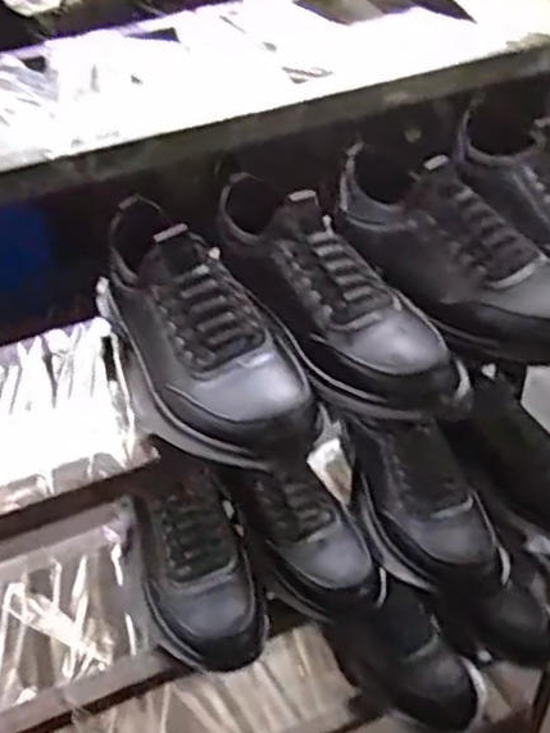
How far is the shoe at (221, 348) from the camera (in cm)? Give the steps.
Opposite edges: (115, 213), (307, 453)
True size parallel to the image plane ≈ 22.9 cm
Size in pixels = √((307 − 115)² + (453 − 213)²) = 307 px
Focal length ≈ 830 px
Depth = focal length × true size / size in pixels = 830 × 22.9 / 307 = 61.9 cm
